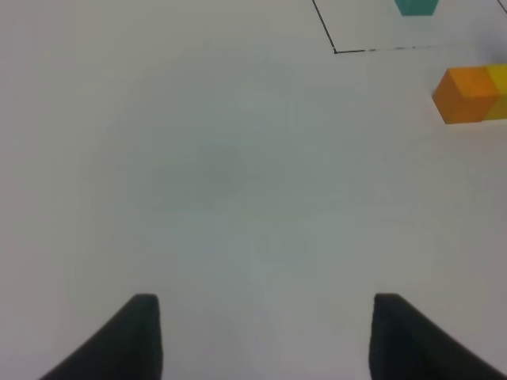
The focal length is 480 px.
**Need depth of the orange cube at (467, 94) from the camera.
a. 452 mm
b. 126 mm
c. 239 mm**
a.

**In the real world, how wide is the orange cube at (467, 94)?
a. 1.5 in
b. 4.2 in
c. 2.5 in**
c.

